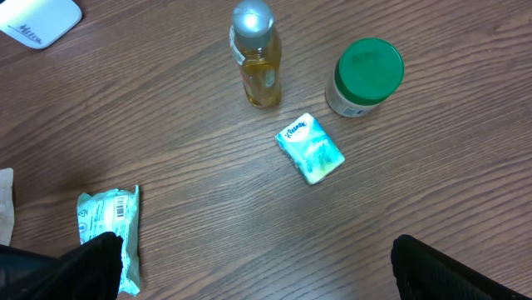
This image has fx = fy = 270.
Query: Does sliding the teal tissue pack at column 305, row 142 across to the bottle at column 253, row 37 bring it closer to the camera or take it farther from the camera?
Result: Closer.
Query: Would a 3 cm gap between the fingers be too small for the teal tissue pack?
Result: Yes.
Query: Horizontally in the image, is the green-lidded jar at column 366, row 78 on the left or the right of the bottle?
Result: Right.
